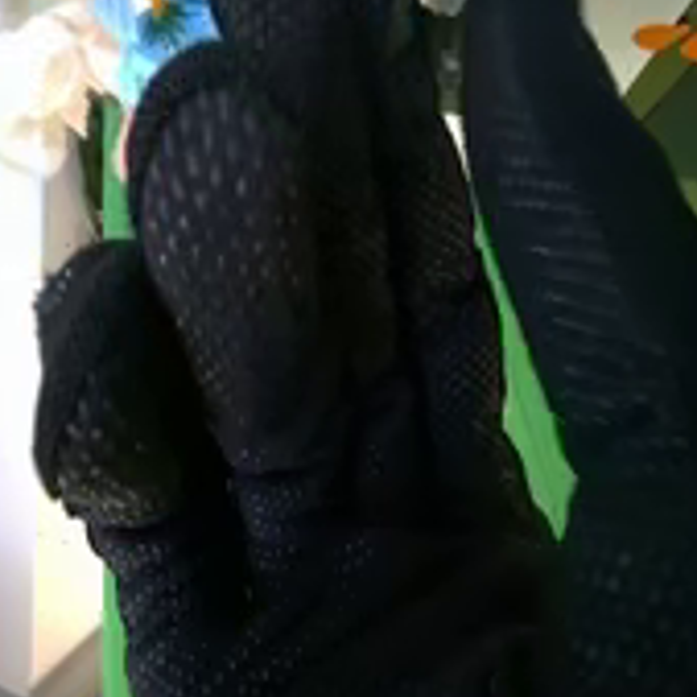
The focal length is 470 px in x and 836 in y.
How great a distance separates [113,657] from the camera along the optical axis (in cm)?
88.4

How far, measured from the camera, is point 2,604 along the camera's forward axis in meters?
2.467

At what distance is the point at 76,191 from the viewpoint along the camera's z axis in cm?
244.8

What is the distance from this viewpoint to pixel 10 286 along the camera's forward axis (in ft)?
7.660

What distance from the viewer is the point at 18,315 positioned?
2.340 m

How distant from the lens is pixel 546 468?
660 millimetres

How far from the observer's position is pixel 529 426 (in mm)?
664
